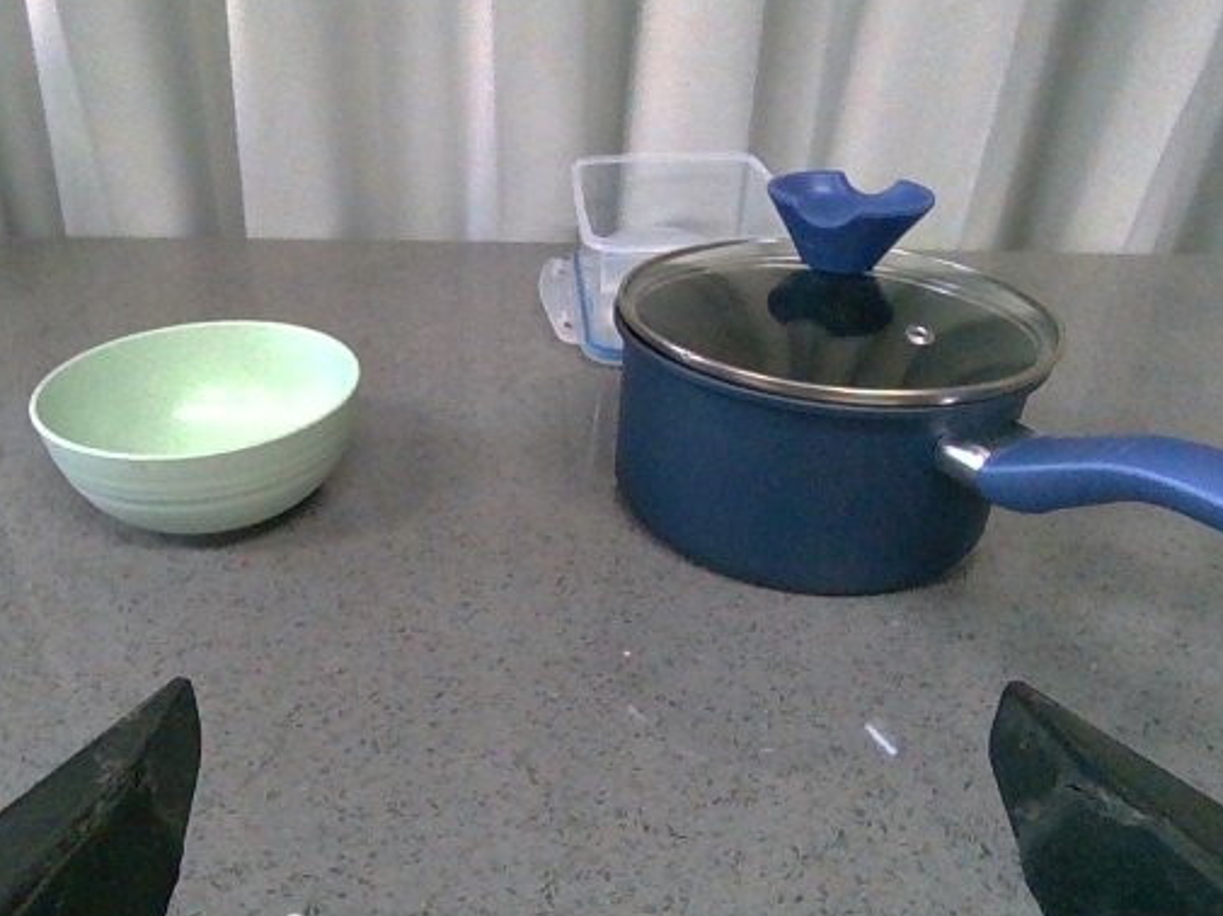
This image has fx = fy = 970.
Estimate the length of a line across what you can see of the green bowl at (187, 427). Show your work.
Actual size ≈ 11.5 cm
Opposite edges: (44, 442), (351, 414)
Size in the image = √((351 − 44)² + (442 − 414)²) = 308 px
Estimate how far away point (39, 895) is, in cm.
7.0
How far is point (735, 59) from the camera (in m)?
0.68
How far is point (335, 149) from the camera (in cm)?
73.9
